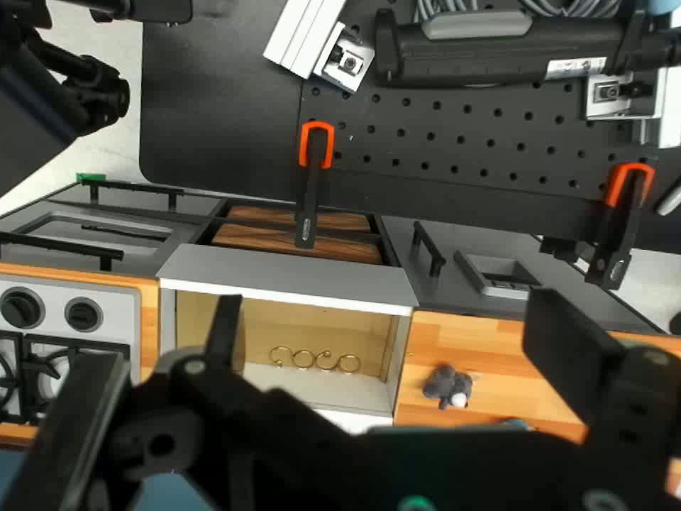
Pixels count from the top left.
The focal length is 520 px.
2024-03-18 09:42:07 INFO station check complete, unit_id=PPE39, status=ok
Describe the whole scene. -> The camera looks down on a small kitchen set with a stove, grey cabinet fronts with black handles, and a wooden counter. Behind it is a black table with a panel full of holes, cables, metal parts and orange-tipped clamps. Dark gripper parts fill much of the lower foreground.
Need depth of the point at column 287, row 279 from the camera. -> 0.726 m.
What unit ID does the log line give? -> The unit ID in the log line is PPE39.
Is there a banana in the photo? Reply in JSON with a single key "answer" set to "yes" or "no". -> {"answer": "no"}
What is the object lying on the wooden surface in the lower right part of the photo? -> A small grey plush toy
